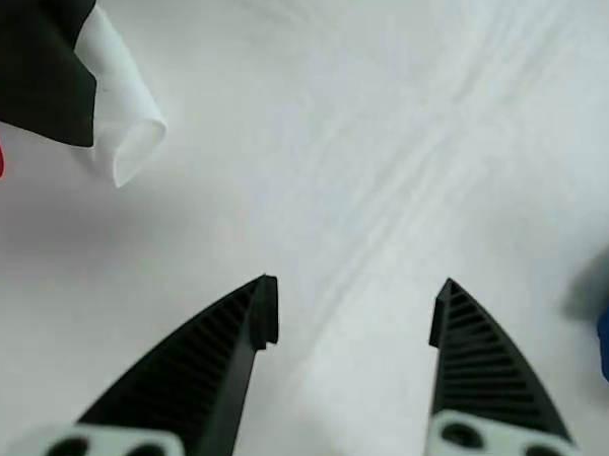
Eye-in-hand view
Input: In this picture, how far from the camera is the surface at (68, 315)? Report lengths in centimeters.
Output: 22.3 cm
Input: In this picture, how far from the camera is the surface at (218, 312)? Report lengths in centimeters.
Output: 11.4 cm
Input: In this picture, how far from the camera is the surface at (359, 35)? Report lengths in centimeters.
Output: 18.1 cm
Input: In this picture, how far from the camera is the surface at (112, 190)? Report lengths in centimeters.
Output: 20.2 cm
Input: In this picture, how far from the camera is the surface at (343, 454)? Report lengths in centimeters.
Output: 25.8 cm
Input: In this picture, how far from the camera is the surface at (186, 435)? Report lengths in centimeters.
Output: 7.9 cm
